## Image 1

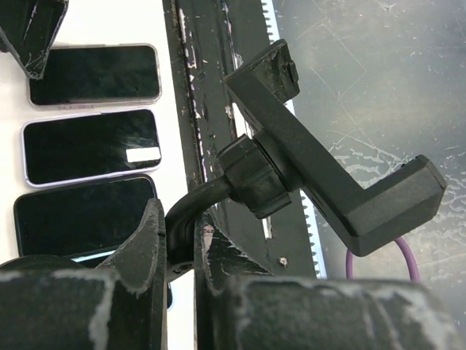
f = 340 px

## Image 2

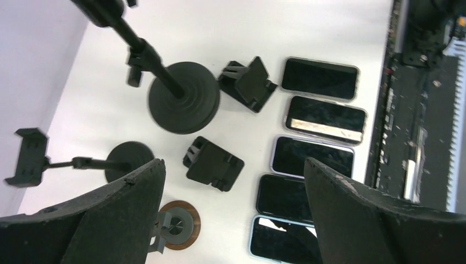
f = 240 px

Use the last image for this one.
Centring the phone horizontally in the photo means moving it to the left.
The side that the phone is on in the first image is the left.
